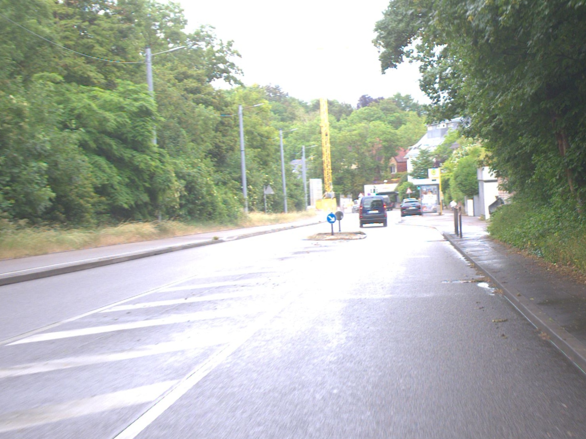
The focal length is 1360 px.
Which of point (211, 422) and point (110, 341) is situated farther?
point (110, 341)

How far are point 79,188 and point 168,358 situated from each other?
35.8m

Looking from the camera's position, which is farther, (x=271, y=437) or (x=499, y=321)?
(x=499, y=321)

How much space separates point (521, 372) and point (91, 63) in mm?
59810

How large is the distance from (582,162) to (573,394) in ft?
60.7

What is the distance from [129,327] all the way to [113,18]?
2262 inches

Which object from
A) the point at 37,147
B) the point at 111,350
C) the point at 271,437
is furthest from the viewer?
the point at 37,147

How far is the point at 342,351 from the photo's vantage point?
552 inches

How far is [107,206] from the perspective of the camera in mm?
54428

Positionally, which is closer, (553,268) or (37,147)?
(553,268)

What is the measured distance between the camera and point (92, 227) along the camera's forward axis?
46993mm

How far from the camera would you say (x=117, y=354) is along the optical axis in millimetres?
13729

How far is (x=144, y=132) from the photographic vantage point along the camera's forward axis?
57.9 meters

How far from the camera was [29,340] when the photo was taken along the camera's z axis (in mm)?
14902

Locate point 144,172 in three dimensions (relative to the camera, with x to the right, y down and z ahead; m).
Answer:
(-6.30, -1.97, 57.79)

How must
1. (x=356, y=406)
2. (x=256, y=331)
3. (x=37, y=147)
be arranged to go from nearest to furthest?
1. (x=356, y=406)
2. (x=256, y=331)
3. (x=37, y=147)

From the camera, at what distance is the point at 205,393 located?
427 inches

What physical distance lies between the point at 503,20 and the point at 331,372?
28.8 feet

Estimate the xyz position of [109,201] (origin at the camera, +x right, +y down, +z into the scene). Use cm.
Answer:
(-718, -68, 5337)

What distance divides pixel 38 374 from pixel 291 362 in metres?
2.46

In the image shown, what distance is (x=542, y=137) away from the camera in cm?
3406

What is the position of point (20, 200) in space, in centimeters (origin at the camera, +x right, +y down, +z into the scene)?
(-854, -59, 4274)

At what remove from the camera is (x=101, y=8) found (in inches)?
3005
